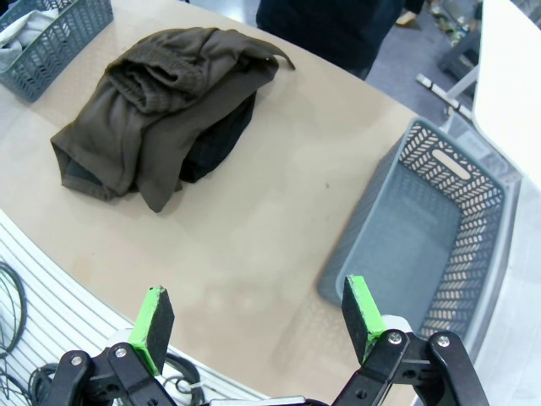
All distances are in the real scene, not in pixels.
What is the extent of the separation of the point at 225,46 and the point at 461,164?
41.5 centimetres

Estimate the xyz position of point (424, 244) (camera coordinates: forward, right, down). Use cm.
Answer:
(49.7, 27.5, 6.4)

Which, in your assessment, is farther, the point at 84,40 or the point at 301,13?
the point at 301,13

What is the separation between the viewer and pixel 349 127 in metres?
0.542

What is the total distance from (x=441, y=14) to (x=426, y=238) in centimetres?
269.0

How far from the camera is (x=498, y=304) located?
0.746 m

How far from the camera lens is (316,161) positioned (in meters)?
0.514

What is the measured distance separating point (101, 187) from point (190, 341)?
0.270 metres

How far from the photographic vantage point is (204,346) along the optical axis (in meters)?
0.416

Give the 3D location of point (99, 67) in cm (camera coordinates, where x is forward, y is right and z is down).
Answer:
(51.7, -34.9, -28.7)

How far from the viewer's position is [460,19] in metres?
2.094

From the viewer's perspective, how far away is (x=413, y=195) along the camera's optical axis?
0.517 meters

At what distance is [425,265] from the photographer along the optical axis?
48.7 centimetres

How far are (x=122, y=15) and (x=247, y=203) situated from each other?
54.6cm

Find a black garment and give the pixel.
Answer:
(215, 144)

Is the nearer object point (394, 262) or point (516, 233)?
point (394, 262)

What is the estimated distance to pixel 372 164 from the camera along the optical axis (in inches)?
20.78

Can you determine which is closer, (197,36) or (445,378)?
(445,378)
